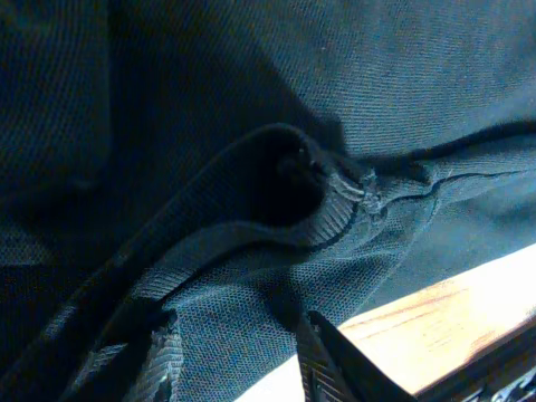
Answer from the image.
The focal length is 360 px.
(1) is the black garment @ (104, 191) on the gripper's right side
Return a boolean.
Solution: False
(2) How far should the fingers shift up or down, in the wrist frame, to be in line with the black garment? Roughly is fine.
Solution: Up by 4 cm
